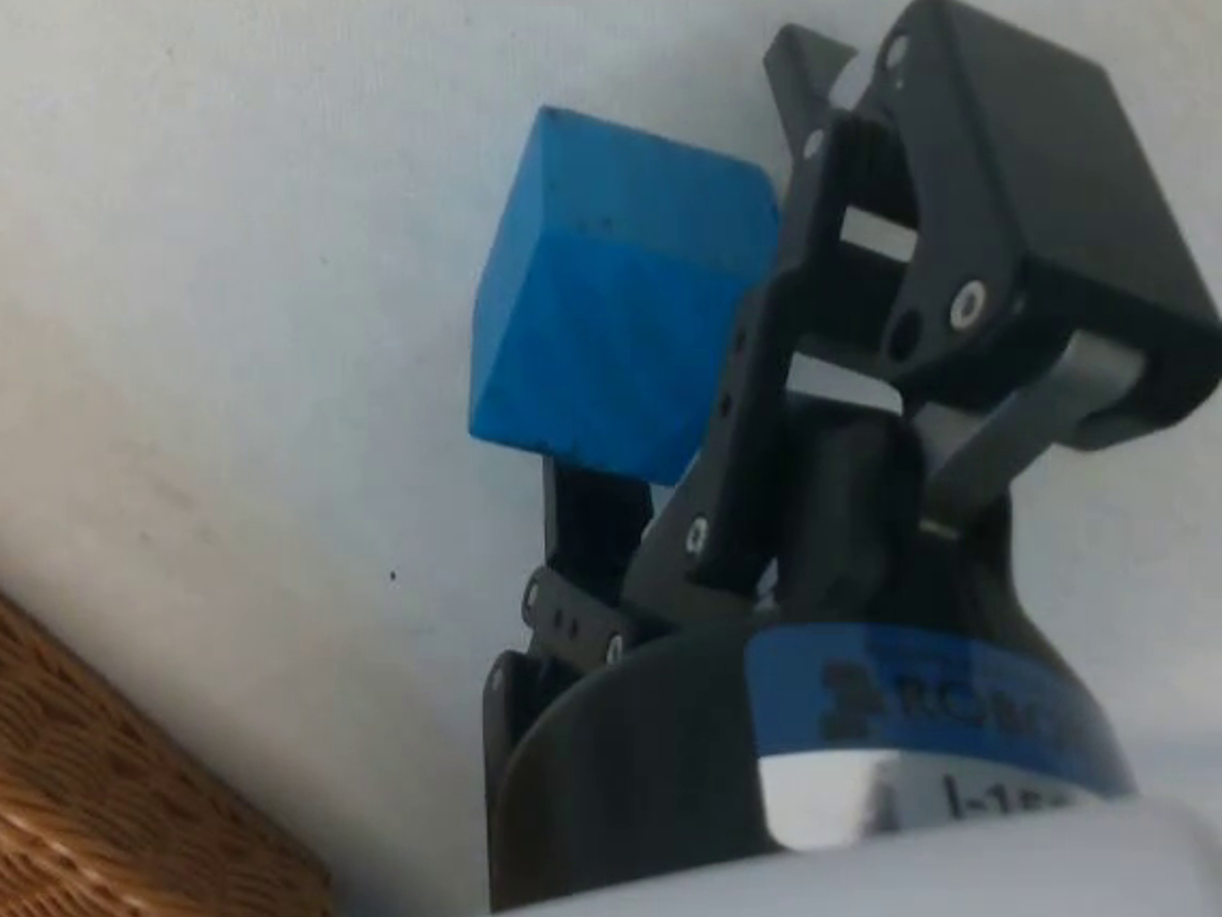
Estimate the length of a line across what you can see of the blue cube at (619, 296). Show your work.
Physical size: about 6.6 cm
Endpoints: (572, 463), (664, 138)
Apparent size = sqrt((664 - 572)^2 + (463 - 138)^2) = 338 px
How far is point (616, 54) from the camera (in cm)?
25.2
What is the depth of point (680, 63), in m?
0.253
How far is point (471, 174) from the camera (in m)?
0.267
